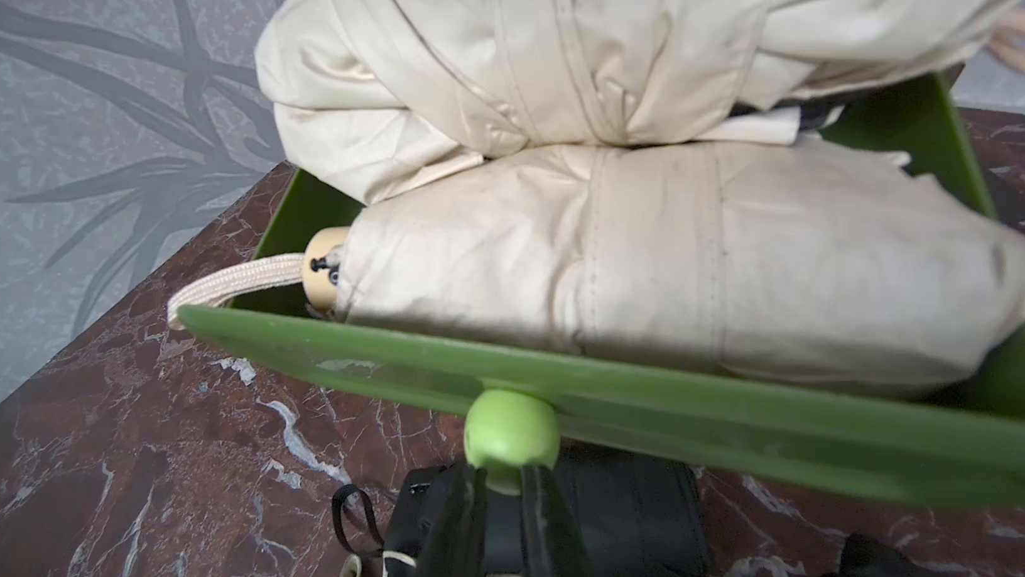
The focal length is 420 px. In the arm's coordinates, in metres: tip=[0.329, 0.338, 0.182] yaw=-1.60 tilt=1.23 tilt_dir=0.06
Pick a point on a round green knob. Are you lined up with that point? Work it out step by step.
Round green knob: at (512, 435)
Where the gripper would land if lowered vertically: (502, 480)
Gap right in the image ≈ 0.005 m
Gap up in the image ≈ 0.005 m
Image right, in the arm's axes = (cos(yaw), sin(yaw)) = (cos(-1.60), sin(-1.60)) = (-0.029, -1.000)
Image up, in the arm's axes = (-sin(yaw), cos(yaw)) = (1.000, -0.029)
Move = gap right × image right + gap up × image up = 0.005 × (-0.029, -1.000) + 0.005 × (1.000, -0.029) = (0.005, -0.005) m
Target = tip + move = (0.329, 0.338) + (0.005, -0.005) = (0.334, 0.333) m
Length of the move = √(0.005² + (-0.005)²) = 0.007 m
Lined up (within 0.02 m)? 0.007 < 0.02, so yes
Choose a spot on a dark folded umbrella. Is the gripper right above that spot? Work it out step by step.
Dark folded umbrella: at (629, 520)
Where the gripper would land if lowered vertically: (502, 480)
Gap right in the image ≈ 0.025 m
Gap up in the image ≈ 0.017 m (measured in the arm's xy plane; from this camera angle, the point appears below the landing spot)
Image right, in the arm's axes = (cos(yaw), sin(yaw)) = (cos(-1.60), sin(-1.60)) = (-0.029, -1.000)
Image up, in the arm's axes = (-sin(yaw), cos(yaw)) = (1.000, -0.029)
Move = gap right × image right + gap up × image up = 0.025 × (-0.029, -1.000) + 0.017 × (1.000, -0.029) = (0.016, -0.025) m
Target = tip + move = (0.329, 0.338) + (0.016, -0.025) = (0.345, 0.313) m
Length of the move = √(0.016² + (-0.025)²) = 0.030 m
Lined up (within 0.02 m)? 0.030 ≥ 0.02, so no
